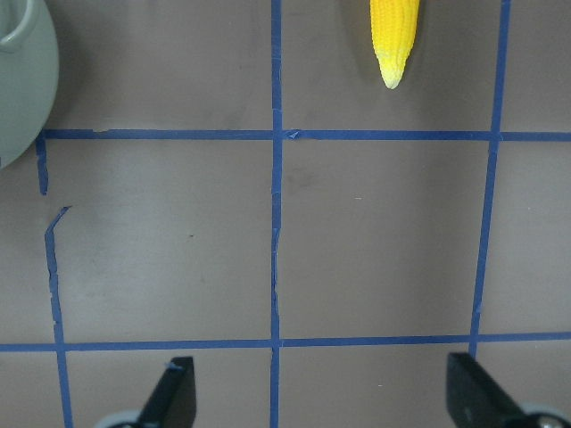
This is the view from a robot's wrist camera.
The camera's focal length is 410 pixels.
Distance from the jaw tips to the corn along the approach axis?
Approximately 249 millimetres.
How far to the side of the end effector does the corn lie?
86 millimetres right.
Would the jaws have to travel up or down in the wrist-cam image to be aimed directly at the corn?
Up.
